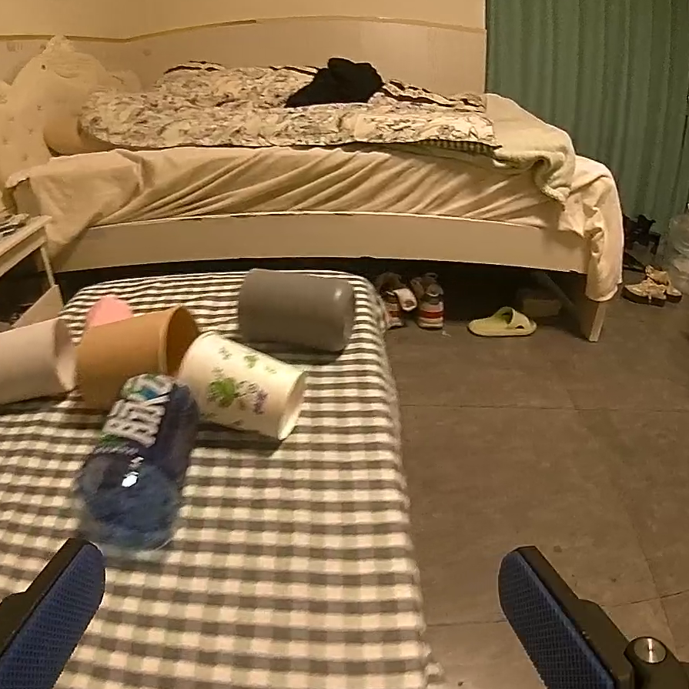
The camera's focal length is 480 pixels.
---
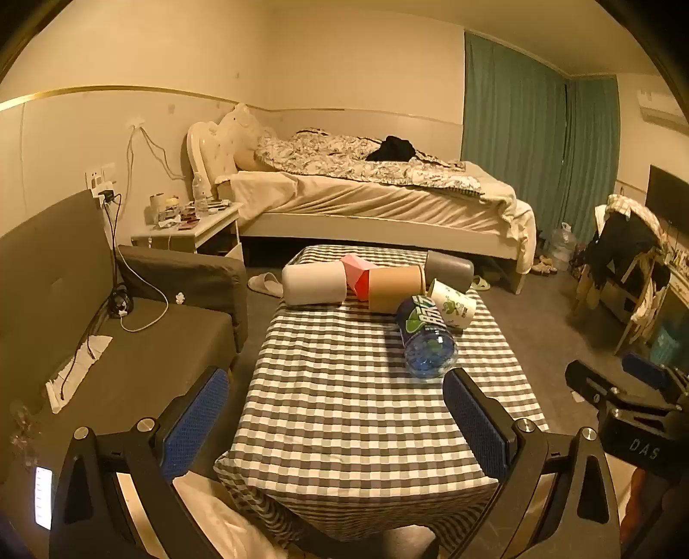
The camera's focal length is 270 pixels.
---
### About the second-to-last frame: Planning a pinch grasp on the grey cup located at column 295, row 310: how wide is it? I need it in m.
About 0.075 m across.

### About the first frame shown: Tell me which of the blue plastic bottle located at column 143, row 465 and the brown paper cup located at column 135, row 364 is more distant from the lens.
I'd go with the brown paper cup.

